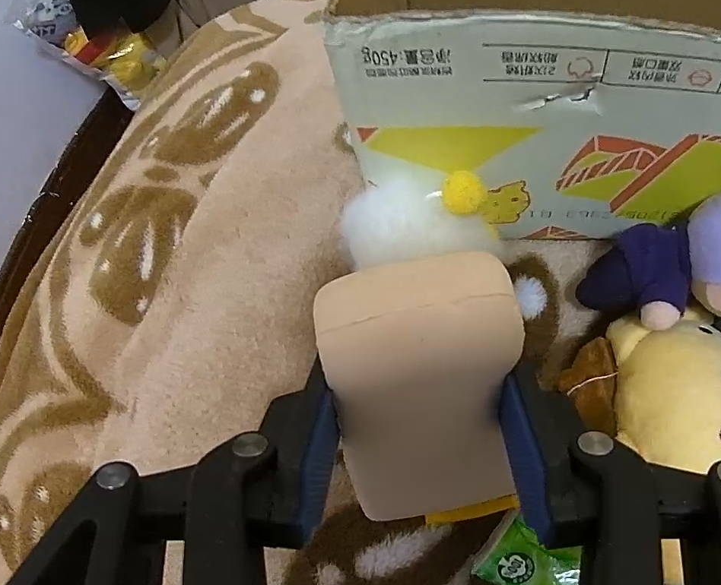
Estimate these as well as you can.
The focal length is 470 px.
Operator: How far does the camera sit from point (202, 150)?
Robot: Its depth is about 28.2 cm.
Operator: Which is more close to camera, the swirl-roll plush at (414, 371) or point (456, 195)?
Robot: It's the swirl-roll plush at (414, 371).
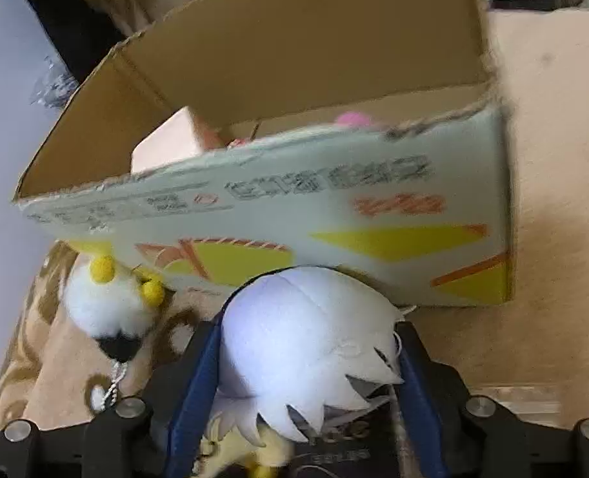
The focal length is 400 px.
Operator: How far does the camera sit from the cardboard box at (282, 79)?
Robot: Its depth is about 24.4 cm.
Operator: Which is more close to camera, point (164, 231) or the white-haired doll at (308, 350)?
Robot: It's the white-haired doll at (308, 350).
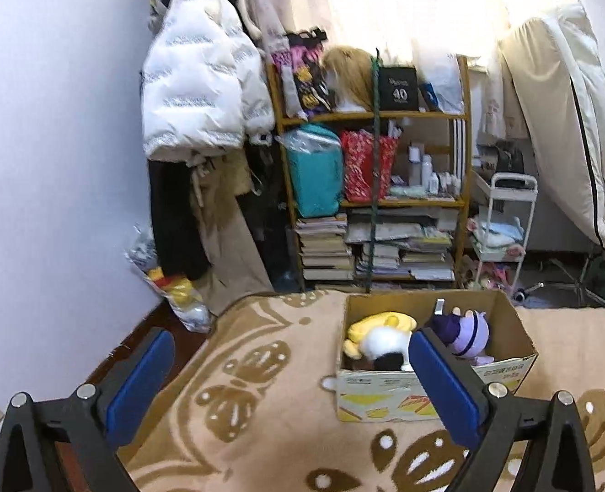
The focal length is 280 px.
Operator: How far does the camera sit from the tan patterned blanket at (278, 445)?
Robot: Its depth is about 28.8 cm.
Operator: Which is more close to camera, point (185, 443) or point (224, 362)?
Robot: It's point (185, 443).
